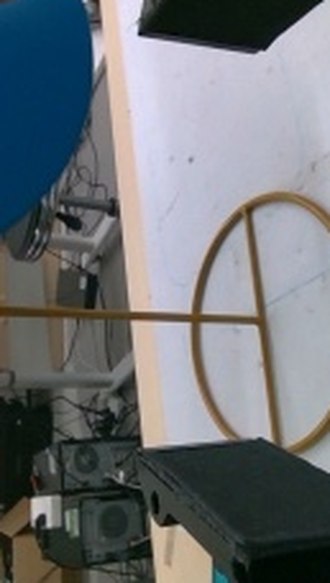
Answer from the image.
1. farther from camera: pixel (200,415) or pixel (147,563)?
Pixel (147,563).
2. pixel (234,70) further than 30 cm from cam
Yes.
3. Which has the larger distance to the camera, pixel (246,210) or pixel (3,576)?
Pixel (3,576).
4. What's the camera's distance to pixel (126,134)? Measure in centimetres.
Approx. 57.2 cm.
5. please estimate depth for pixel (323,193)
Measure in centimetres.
Approx. 31.1 cm.
